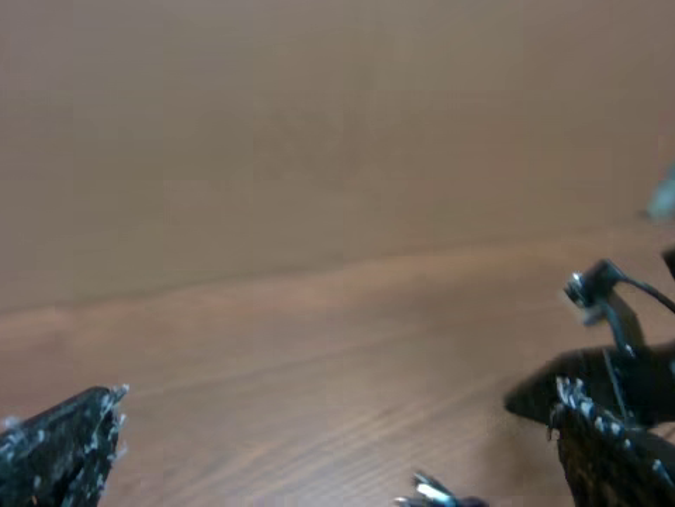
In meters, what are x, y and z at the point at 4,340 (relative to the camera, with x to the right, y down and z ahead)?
(-0.390, 0.102, 0.537)

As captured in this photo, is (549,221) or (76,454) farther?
(549,221)

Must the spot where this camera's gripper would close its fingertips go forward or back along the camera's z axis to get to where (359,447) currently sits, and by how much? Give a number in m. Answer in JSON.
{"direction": "forward", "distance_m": 0.380}

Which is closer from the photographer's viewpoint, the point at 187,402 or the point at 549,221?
the point at 187,402

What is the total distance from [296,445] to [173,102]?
38.1 cm

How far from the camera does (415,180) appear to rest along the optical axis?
653 mm

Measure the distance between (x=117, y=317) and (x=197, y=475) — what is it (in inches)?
9.66

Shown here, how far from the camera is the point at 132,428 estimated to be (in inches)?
18.34

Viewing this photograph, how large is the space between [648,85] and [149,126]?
0.730 metres

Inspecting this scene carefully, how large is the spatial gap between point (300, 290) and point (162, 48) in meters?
0.350

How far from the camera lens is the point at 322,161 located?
1.918ft

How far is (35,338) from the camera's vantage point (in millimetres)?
544

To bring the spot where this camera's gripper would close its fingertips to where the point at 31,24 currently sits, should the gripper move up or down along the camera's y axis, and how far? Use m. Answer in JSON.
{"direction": "up", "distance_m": 0.237}

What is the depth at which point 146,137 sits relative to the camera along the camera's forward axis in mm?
496

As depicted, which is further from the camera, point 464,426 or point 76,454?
point 464,426

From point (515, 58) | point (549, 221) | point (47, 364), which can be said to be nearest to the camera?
point (47, 364)

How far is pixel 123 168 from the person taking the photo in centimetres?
50.6

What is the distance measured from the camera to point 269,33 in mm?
476

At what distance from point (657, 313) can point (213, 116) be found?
713 millimetres

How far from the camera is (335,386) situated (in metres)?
0.534

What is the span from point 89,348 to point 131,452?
6.12 inches

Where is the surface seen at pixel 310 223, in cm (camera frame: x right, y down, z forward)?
(-3.7, -4.2, 63.3)

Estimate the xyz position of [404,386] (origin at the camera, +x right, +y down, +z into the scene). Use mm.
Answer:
(80, 159, 544)

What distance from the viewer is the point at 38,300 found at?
1.842ft

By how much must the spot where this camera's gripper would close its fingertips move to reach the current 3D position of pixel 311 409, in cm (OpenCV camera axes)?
(-2.9, 13.8, 41.1)

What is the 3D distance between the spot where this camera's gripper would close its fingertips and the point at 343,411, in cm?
43.6

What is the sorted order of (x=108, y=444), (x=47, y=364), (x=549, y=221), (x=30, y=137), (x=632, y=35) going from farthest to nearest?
(x=549, y=221), (x=632, y=35), (x=47, y=364), (x=30, y=137), (x=108, y=444)
